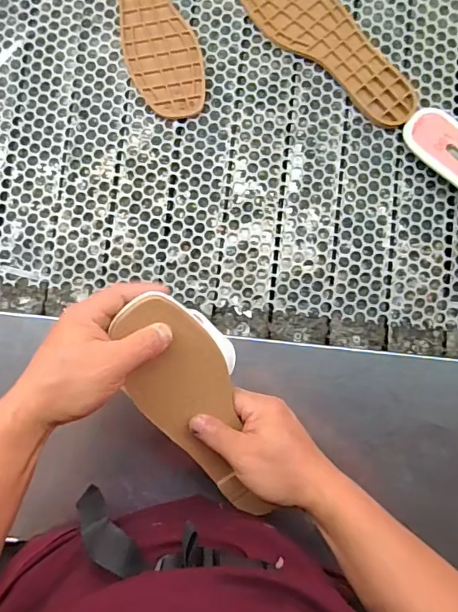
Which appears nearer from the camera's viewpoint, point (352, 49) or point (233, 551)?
point (233, 551)

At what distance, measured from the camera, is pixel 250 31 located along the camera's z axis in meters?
0.539

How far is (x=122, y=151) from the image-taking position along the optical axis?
1.761 feet

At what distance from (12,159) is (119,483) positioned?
394mm

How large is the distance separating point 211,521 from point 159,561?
0.235 ft

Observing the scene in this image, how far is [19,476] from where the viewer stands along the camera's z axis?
336 mm

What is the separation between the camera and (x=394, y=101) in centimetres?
53.0

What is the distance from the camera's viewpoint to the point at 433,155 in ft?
1.727

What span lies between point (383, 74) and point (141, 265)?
1.186 ft

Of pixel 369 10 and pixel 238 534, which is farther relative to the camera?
pixel 369 10

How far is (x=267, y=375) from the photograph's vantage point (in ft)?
1.659

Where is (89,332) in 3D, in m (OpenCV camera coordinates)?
(-0.106, 0.020, 0.354)

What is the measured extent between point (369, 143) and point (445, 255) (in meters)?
0.157

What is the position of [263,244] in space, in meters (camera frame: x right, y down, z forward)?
(0.040, -0.072, 0.536)

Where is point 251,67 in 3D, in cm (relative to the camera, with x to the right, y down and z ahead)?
(2.7, -28.7, 54.1)

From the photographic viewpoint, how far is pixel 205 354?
402 mm

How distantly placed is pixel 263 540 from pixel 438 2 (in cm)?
61.4

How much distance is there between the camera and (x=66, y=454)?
0.563 m

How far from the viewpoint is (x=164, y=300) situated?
1.253 feet

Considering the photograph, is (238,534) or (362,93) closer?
(238,534)

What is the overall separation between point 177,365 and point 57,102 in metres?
0.363
